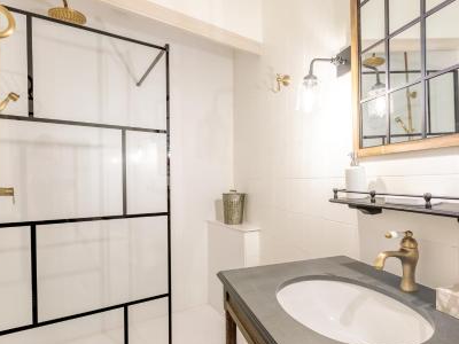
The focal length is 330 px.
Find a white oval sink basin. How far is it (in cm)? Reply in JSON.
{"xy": [354, 314], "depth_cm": 86.2}
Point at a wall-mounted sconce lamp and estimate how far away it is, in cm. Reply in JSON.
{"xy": [313, 80], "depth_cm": 115.1}
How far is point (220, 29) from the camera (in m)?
1.485
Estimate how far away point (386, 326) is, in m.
0.790
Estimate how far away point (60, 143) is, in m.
1.456
